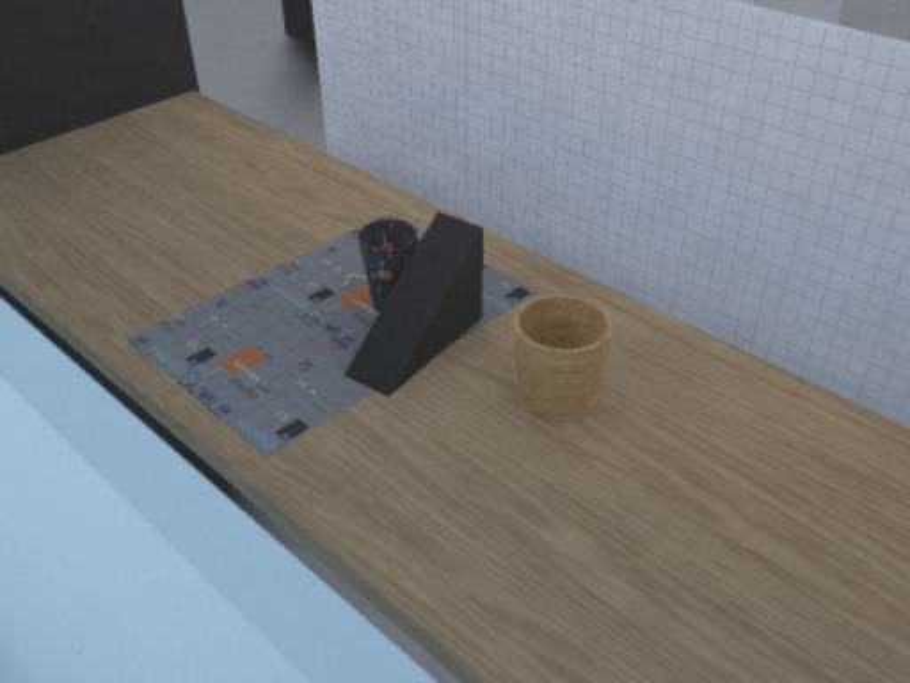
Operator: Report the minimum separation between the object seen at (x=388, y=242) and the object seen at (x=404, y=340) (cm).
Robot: 0.7cm
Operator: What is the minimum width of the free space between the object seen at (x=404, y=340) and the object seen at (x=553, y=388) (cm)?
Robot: 9.8cm
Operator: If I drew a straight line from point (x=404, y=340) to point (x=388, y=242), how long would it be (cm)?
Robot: 15.3cm
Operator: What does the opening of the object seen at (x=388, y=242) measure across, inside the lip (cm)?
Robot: 6.5cm
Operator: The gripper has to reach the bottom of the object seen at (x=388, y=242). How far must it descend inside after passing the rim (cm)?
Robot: 9.6cm
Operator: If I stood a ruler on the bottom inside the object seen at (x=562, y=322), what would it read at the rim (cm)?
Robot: 9.8cm
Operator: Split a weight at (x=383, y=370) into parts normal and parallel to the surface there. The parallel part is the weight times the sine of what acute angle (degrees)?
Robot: 35 deg
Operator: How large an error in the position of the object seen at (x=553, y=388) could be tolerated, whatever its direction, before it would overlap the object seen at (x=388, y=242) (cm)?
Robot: 16.9cm
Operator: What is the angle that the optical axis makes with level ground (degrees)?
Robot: 38 deg
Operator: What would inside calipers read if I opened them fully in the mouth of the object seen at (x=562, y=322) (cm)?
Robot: 8.7cm
